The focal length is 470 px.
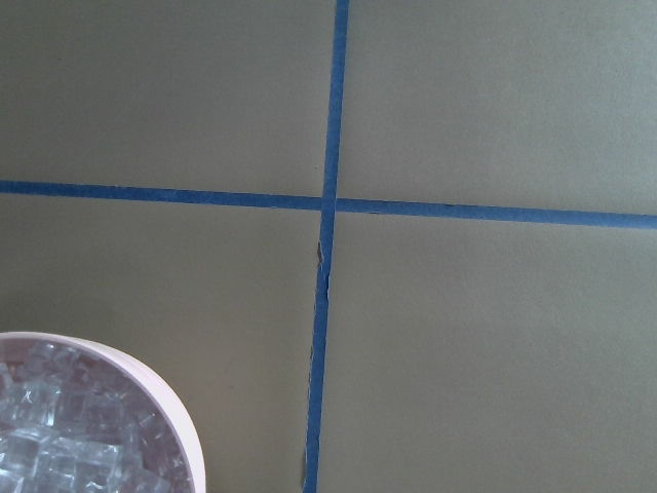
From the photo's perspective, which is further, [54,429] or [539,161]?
[539,161]

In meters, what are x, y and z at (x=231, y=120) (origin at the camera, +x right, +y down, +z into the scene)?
(-0.076, -0.096, 0.365)

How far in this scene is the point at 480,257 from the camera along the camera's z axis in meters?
0.35

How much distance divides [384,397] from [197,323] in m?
0.15

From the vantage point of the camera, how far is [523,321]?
1.143 ft

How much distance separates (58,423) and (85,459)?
0.095ft

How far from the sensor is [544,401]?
344 millimetres

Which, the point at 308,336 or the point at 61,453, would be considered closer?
the point at 61,453

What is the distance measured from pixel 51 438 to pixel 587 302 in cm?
37.2

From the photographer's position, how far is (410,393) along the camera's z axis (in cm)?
34.7

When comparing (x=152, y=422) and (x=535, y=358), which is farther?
(x=535, y=358)

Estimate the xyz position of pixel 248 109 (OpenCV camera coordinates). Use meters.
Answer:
(-0.062, -0.104, 0.365)

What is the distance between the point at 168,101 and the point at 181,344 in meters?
0.19

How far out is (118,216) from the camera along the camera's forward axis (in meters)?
0.36

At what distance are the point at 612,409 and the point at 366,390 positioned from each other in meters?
0.18

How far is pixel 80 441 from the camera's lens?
29.2 cm

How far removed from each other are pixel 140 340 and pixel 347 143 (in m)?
0.21

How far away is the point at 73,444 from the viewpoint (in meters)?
0.29

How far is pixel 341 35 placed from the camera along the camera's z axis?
0.37m

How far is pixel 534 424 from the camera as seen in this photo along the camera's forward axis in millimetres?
343

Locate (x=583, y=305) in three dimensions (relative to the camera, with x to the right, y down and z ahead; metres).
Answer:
(0.186, 0.045, 0.347)
